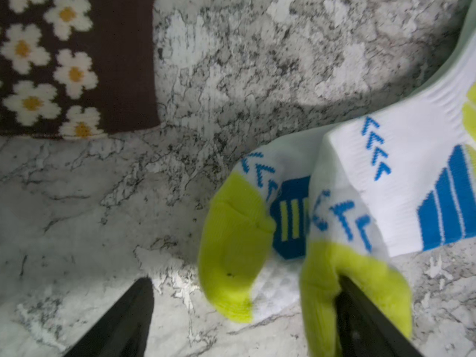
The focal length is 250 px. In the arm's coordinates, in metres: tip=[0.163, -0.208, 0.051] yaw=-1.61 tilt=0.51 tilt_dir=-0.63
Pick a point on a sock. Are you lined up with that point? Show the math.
Sock: pixel (249, 289)
Where the gripper would land: (227, 267)
Gap right in the image ≈ 0.011 m
Gap up in the image ≈ -0.013 m
Image right, in the arm's axes = (cos(yaw), sin(yaw)) = (cos(-1.61), sin(-1.61)) = (-0.039, -0.999)
Image up, in the arm's axes = (-sin(yaw), cos(yaw)) = (0.999, -0.039)
Move = gap right * image right + gap up * image up = 0.011 * (-0.039, -0.999) + (-0.013) * (0.999, -0.039) = (-0.013, -0.010) m
New position = tip + move = (0.163, -0.208) + (-0.013, -0.010) = (0.150, -0.218) m
Distance to move = sqrt((-0.013)^2 + (-0.010)^2) = 0.016 m
Lined up (within 0.02 m)? 0.016 < 0.02, so yes
